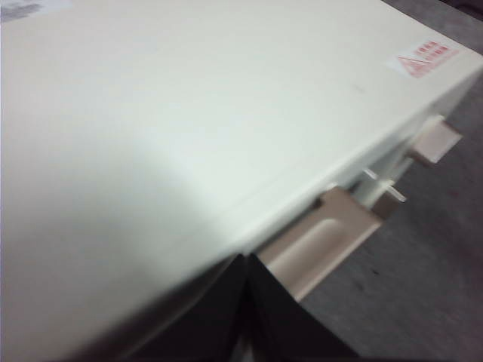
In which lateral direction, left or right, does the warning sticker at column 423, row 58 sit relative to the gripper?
right

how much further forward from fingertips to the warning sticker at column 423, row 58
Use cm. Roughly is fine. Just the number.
11

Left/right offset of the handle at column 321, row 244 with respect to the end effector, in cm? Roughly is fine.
3 right

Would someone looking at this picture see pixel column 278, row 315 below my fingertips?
yes

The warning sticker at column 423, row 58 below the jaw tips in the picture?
no

